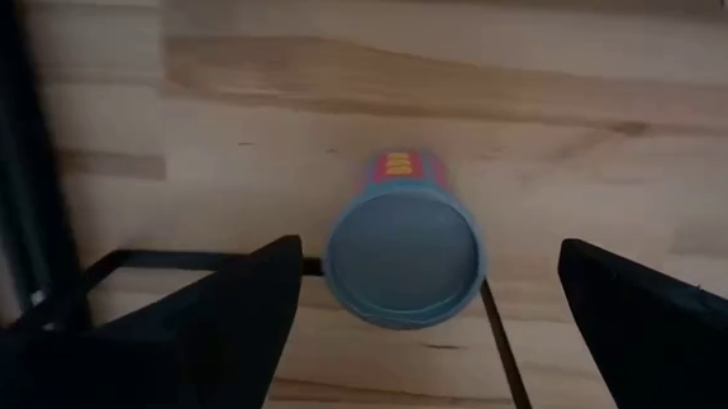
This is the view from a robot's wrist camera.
[request] How far does the bluish can sit from the gripper fingertips?
A) 47 mm
B) 23 mm
[reply] A
